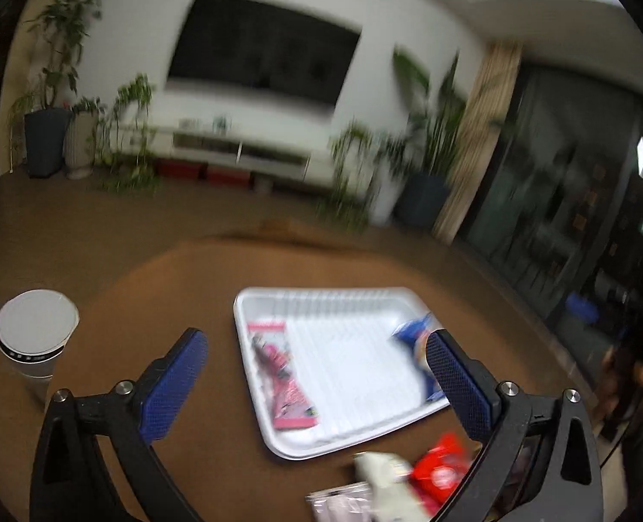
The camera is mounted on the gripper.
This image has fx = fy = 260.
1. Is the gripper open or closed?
The gripper is open.
2. What's the camera depth reading for the shallow white ridged tray at pixel (346, 296)? Give it in mm.
Approximately 393 mm.
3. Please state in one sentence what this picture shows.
The picture shows a two-fingered gripper above a brown table that holds a white tray and several small, colourful packets.
4. Does the point at (146, 227) sit beyond the 2000 mm mark from the camera? (yes/no)
No.
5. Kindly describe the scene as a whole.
A white tray containing a pink packet and a blue packet rests on a brown table, with further packets near its lower right side and a white-lidded container to the left. Two black gripper fingers with blue pads extend into the lower part of the view. Behind the table are potted plants, a low white console, a dark wall-mounted screen, a beige curtain and dark glass panels.
6. how far behind the pink packet at pixel (282, 380), depth-wise, is the round brown tabletop at pixel (162, 290)? Give it in mm.
Approximately 66 mm.
7. What depth does the camera see the point at (475, 161) at? Give it in mm.
Approximately 2139 mm.
